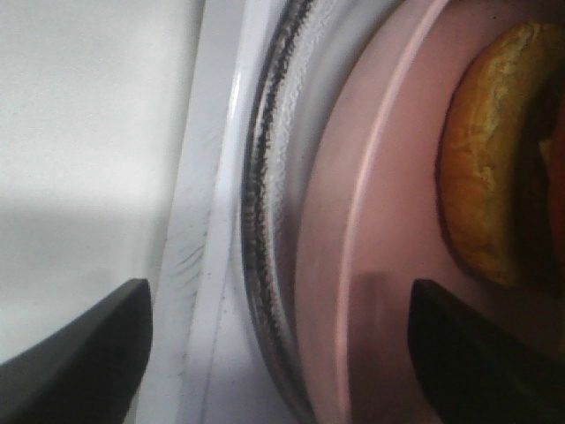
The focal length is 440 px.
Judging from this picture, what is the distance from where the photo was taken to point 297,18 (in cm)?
12.1

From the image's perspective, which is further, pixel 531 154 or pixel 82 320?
pixel 531 154

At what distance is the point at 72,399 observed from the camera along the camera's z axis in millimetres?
75

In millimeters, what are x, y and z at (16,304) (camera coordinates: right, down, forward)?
(-80, 33, 134)

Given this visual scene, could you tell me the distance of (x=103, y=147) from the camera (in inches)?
5.63

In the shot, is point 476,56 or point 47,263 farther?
point 476,56

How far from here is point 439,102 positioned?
15.9cm

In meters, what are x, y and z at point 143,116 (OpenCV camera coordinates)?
(-0.047, -0.026, 0.149)

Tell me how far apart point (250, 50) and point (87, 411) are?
8.9cm

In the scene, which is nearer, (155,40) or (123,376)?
(123,376)

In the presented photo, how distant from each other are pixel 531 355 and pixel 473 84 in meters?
0.10

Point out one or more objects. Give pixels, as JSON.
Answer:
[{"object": "glass turntable", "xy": [269, 222]}, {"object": "pink plate", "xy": [380, 222]}]

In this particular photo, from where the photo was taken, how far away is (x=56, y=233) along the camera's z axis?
5.44 inches

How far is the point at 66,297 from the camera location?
0.467ft

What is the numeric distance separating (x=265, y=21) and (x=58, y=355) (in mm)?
91

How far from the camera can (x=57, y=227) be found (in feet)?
0.45

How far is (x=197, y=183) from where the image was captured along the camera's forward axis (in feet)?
0.41
